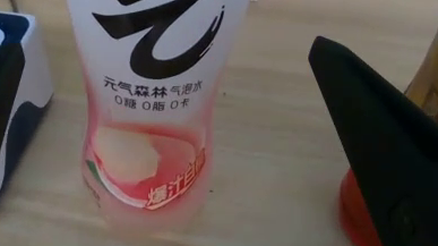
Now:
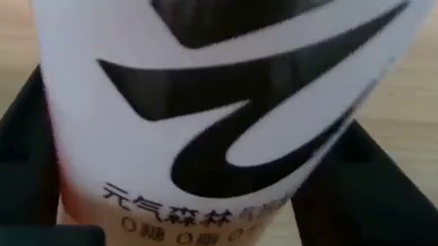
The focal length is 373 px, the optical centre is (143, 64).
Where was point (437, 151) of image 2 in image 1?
hidden
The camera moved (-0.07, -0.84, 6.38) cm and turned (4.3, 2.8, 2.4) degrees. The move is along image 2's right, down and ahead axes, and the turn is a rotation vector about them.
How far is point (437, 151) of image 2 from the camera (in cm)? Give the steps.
Match in image 1: hidden, so can't triangulate
Depth by eye ~ 21.7 cm
